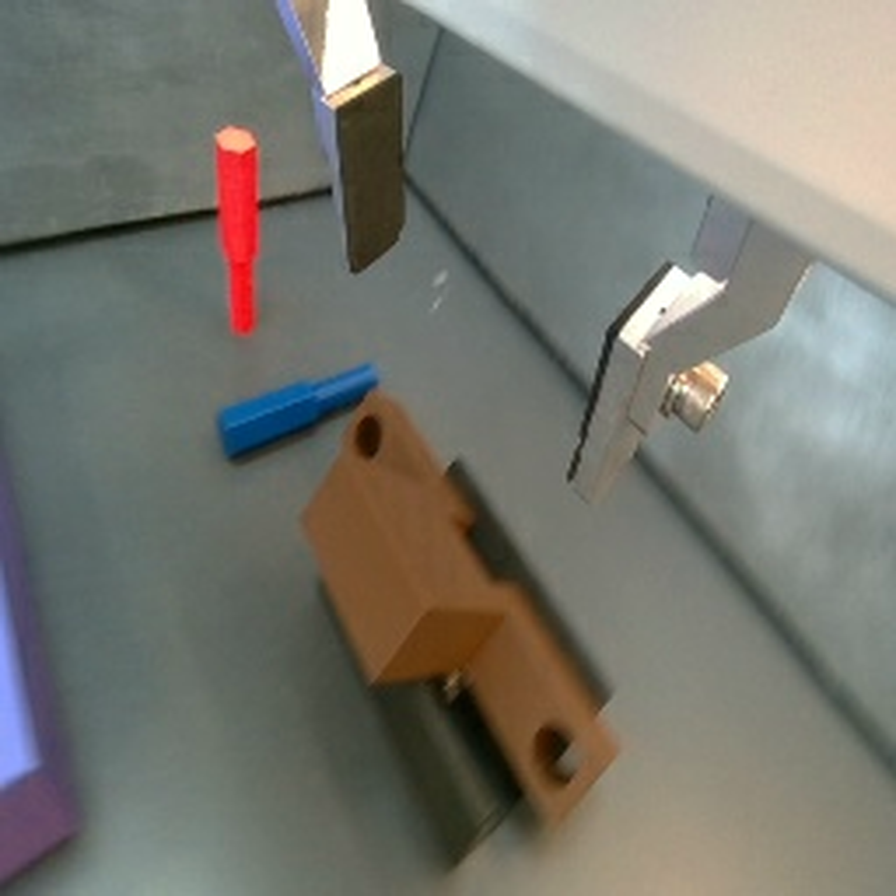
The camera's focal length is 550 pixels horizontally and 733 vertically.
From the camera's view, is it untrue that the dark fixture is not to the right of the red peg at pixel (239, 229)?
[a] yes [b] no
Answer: [a] yes
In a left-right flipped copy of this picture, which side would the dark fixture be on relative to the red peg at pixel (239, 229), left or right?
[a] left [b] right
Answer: [a] left
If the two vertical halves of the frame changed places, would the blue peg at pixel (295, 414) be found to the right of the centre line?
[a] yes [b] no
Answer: [a] yes
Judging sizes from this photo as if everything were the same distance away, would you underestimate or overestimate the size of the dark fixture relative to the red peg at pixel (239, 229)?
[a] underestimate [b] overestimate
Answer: [b] overestimate
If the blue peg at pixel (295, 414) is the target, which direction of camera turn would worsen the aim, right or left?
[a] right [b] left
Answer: [a] right
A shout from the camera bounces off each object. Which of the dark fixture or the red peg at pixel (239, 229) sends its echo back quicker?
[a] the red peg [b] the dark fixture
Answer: [b] the dark fixture
